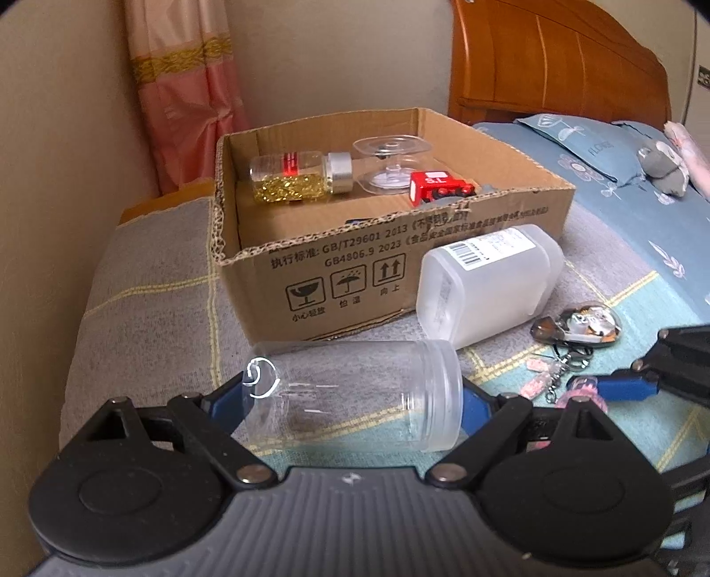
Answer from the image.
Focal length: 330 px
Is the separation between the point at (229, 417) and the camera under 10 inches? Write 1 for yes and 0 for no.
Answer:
1
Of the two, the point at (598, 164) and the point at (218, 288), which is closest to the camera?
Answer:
The point at (218, 288).
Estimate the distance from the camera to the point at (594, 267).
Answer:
10.0 inches.
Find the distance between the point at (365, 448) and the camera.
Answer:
5.6 inches.
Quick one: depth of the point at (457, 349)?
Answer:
7.5 inches.
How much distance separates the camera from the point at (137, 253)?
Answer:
10.8 inches.
